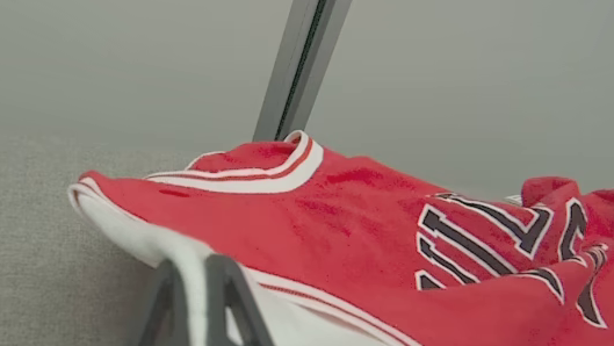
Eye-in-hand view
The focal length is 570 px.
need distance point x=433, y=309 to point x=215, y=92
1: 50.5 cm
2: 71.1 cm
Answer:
1
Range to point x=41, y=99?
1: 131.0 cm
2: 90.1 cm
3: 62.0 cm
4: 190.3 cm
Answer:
3
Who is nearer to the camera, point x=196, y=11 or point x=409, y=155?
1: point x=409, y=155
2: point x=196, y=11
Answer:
2
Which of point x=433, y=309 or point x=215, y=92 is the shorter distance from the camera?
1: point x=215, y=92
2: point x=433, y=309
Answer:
2
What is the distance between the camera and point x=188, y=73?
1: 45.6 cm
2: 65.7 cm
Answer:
2
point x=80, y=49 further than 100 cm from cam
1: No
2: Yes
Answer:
1
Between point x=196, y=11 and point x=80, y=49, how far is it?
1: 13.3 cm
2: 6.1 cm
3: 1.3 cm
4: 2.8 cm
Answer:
1
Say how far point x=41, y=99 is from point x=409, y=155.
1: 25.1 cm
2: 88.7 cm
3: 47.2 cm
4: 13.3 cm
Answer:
3
